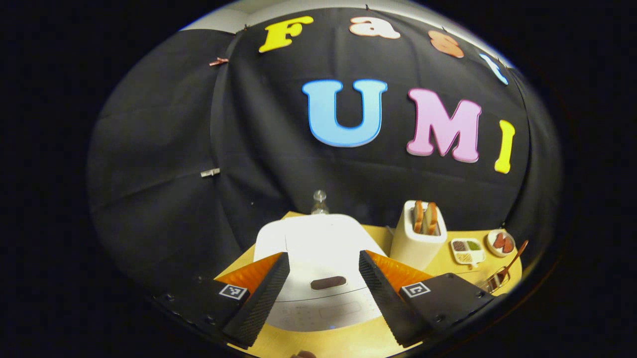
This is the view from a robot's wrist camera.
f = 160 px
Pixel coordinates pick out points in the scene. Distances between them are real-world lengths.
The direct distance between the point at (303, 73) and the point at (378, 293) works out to 759 mm.
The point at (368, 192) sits 619 mm from the camera.
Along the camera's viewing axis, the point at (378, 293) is 80 mm out.
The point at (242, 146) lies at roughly 690 mm from the camera.
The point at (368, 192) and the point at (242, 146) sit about 624 mm from each other.
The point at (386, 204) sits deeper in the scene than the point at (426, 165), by 99 mm.
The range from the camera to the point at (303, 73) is 521 mm.
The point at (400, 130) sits 505 mm from the camera.
